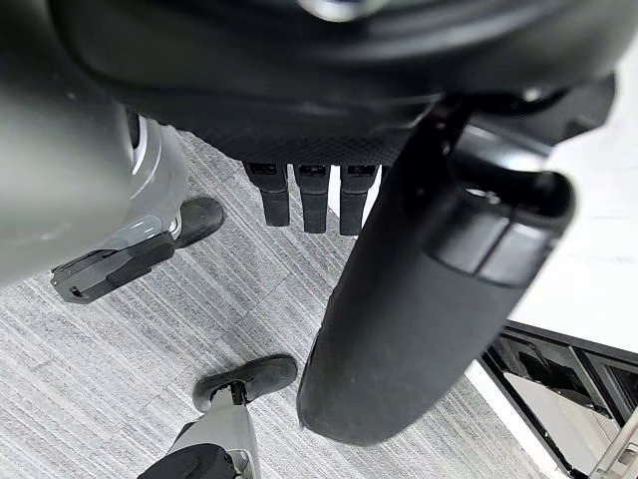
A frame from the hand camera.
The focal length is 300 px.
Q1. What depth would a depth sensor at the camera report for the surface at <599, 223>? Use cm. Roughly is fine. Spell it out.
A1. twenty-one centimetres

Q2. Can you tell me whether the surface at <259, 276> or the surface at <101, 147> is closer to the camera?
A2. the surface at <101, 147>

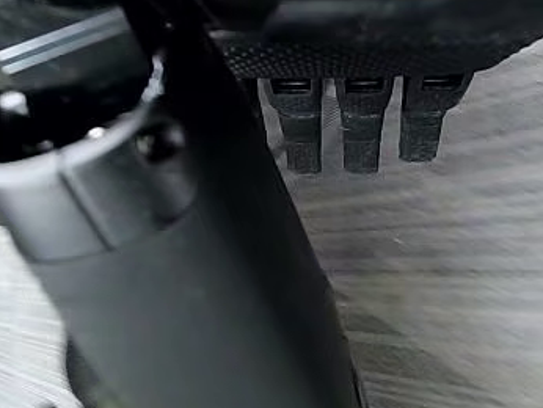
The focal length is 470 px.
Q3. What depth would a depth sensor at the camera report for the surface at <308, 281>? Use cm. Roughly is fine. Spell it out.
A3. six centimetres

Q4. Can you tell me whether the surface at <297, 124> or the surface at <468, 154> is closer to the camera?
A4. the surface at <297, 124>

